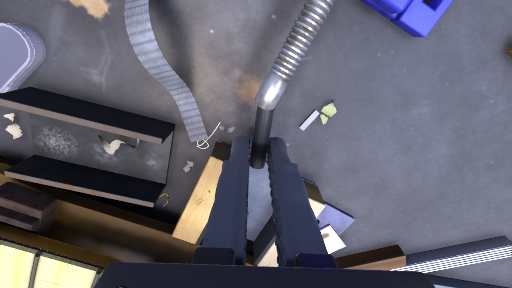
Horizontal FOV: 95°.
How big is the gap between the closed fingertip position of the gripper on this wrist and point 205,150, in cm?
4.9

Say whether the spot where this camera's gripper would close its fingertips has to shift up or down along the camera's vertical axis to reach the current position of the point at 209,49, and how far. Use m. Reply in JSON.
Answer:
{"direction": "up", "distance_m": 0.066}

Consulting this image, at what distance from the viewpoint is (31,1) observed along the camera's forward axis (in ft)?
0.480

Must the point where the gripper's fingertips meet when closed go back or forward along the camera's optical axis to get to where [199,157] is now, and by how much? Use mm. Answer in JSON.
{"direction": "forward", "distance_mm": 25}

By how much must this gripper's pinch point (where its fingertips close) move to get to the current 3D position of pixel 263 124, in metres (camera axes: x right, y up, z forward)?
(0.003, 0.014, -0.022)

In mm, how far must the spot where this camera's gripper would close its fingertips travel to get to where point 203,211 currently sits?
66

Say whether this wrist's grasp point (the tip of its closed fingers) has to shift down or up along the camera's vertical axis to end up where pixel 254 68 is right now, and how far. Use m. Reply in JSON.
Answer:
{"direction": "up", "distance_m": 0.055}

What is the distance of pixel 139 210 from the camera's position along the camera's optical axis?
0.216m

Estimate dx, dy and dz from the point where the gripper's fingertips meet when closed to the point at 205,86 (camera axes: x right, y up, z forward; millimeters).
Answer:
(-38, 44, 1)

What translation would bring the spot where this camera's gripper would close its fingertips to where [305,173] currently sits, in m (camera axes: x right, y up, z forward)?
(0.040, -0.023, 0.032)

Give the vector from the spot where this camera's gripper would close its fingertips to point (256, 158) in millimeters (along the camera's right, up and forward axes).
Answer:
(-2, -8, -10)

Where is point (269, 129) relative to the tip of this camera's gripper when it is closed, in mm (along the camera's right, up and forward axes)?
(7, 11, -19)

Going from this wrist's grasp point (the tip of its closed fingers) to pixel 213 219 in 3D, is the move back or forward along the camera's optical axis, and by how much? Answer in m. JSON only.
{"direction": "back", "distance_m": 0.081}

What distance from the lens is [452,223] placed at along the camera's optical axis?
0.225 meters

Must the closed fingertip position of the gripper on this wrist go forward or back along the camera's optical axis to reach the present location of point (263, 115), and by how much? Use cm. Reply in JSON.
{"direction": "back", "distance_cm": 2.5}

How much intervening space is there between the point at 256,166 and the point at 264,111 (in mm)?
40

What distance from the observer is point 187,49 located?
0.158 metres

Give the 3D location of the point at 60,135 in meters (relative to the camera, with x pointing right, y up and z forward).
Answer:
(-0.150, 0.007, 0.180)
